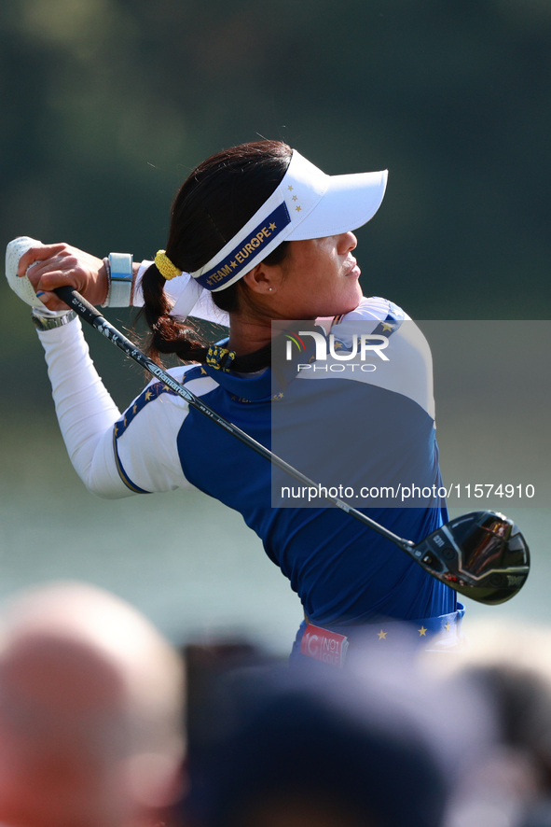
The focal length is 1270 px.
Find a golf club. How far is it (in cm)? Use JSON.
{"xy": [443, 555], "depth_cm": 141.3}
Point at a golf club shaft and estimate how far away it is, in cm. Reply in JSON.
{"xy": [205, 410], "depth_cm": 150.1}
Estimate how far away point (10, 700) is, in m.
1.36
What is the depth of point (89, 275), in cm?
168.6
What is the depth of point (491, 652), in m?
1.39
